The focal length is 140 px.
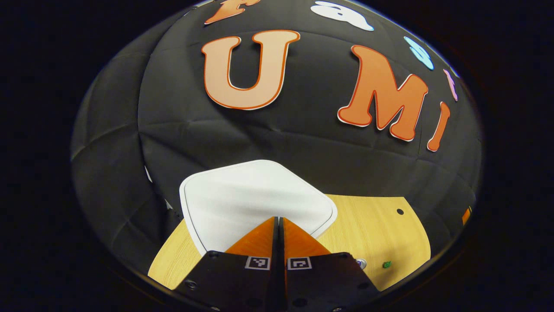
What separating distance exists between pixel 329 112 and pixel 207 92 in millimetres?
397

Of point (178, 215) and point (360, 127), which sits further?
point (178, 215)

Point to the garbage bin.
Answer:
(204, 233)

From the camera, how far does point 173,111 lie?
0.397m

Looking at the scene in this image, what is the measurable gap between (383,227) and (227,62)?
3.112 feet

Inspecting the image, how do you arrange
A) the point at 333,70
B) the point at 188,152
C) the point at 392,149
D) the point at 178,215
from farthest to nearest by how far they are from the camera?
the point at 178,215
the point at 188,152
the point at 392,149
the point at 333,70

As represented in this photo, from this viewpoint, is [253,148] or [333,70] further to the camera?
[253,148]

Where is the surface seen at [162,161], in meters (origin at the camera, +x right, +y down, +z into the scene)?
(-0.549, 0.014, 0.496)

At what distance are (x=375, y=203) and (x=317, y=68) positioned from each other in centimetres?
74.1

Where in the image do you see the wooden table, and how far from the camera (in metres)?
(372, 229), 0.416 metres

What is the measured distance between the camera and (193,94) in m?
0.380

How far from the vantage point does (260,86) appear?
34.7 cm

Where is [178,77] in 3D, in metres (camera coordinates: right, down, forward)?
(-0.364, -0.345, 0.328)

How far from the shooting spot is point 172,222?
59.9cm

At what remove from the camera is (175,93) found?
360 mm

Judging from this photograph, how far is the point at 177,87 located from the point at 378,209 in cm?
108.6

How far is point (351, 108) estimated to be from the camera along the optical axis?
0.344 meters

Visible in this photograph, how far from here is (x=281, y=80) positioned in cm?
33.1

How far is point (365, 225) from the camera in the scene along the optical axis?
445 mm
